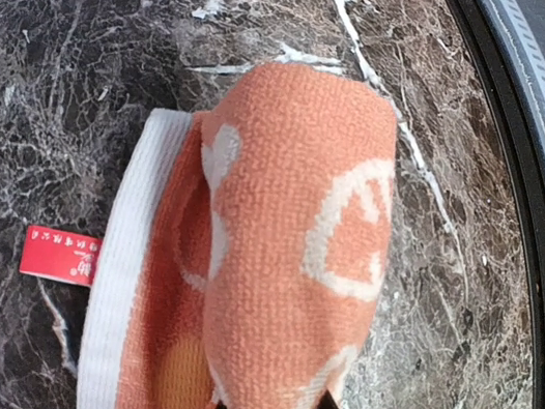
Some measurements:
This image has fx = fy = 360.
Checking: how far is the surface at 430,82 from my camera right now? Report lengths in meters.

0.177

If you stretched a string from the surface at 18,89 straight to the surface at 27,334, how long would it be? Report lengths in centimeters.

9.2

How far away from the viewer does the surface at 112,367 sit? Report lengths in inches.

3.5

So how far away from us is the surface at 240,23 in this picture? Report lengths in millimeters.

146

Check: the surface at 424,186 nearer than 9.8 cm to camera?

No.

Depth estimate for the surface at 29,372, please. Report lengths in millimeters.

92

